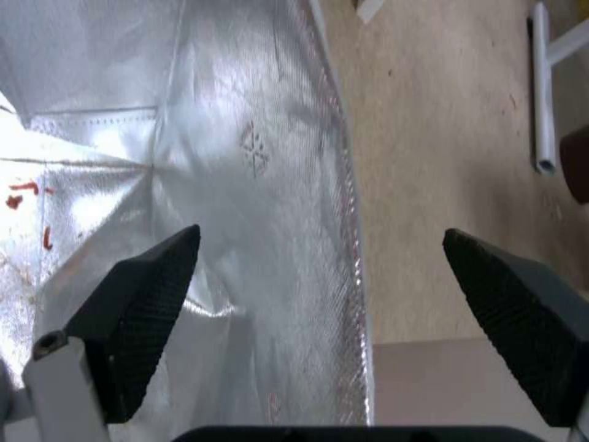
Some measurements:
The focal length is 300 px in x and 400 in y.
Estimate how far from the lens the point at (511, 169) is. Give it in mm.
Approximately 731 mm

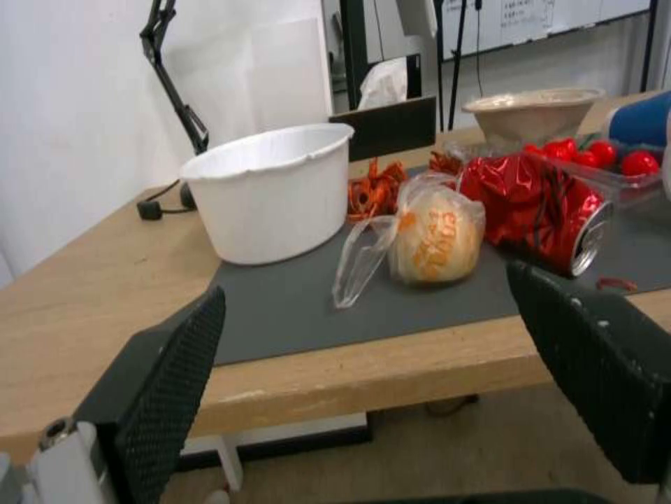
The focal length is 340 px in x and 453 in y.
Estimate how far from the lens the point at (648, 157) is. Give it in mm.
Approximately 379 mm

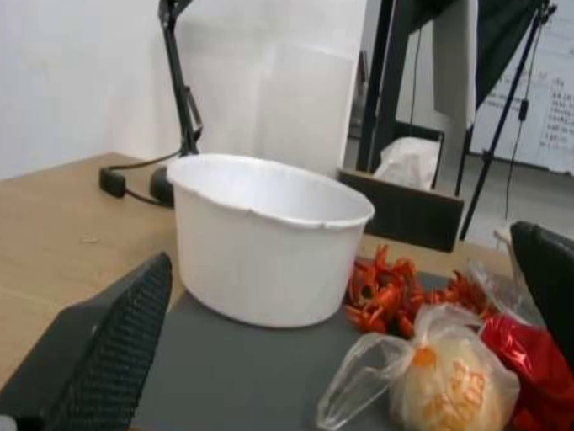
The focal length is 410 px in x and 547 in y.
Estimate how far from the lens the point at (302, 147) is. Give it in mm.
Approximately 789 mm

